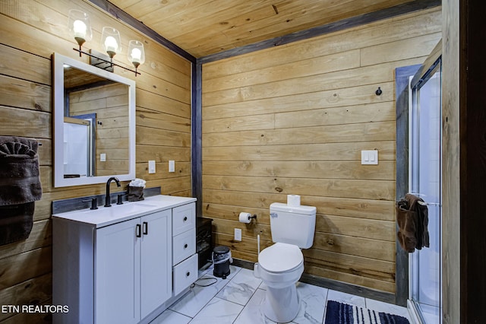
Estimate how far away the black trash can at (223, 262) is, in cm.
234.8
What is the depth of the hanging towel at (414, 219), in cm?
137.8
